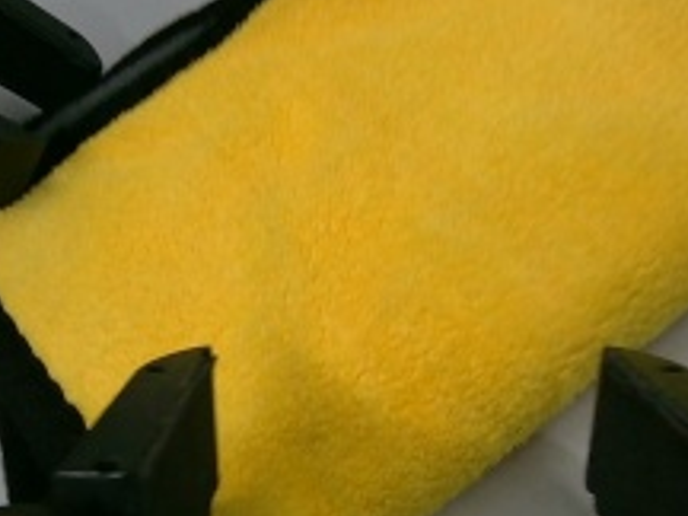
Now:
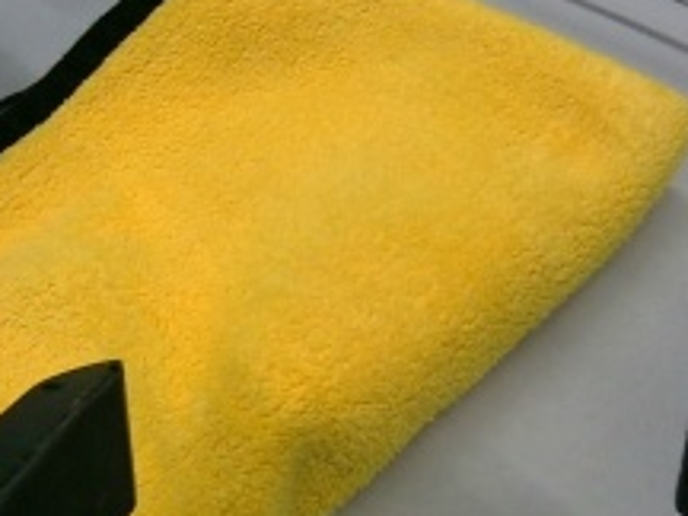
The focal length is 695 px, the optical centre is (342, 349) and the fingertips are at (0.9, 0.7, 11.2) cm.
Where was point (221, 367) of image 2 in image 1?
[371, 304]
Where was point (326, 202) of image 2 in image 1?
[493, 136]
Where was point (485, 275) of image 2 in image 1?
[666, 215]
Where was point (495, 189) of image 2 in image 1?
out of view
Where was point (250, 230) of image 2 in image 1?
[408, 155]
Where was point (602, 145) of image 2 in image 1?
out of view
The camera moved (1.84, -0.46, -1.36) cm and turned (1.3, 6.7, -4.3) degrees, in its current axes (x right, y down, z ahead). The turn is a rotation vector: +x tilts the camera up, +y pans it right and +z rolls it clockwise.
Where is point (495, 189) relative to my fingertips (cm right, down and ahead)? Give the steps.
Match in image 1: out of view, so can't triangulate
Estimated depth: about 15.2 cm
Right of the camera = (x - centre x) * depth / focal length = (495 - 342) * 15.2 / 695 = 3.3 cm
Down from the camera = (y - centre y) * depth / focal length = (189 - 349) * 15.2 / 695 = -3.5 cm
Offset = (right, down, depth) - fingertips = (3.3, -3.5, 15.2) - (0.9, 0.7, 11.2) = (2.4, -4.2, 4.0) cm
Between the fingers? no
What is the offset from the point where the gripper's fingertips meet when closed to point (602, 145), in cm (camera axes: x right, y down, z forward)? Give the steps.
Match in image 1: out of view, so can't triangulate
Estimated depth: about 15.6 cm
Right of the camera = (x - centre x) * depth / focal length = (602 - 342) * 15.6 / 695 = 5.8 cm
Down from the camera = (y - centre y) * depth / focal length = (145 - 349) * 15.6 / 695 = -4.6 cm
Offset = (right, down, depth) - fingertips = (5.8, -4.6, 15.6) - (0.9, 0.7, 11.2) = (4.9, -5.3, 4.4) cm
Between the fingers? no
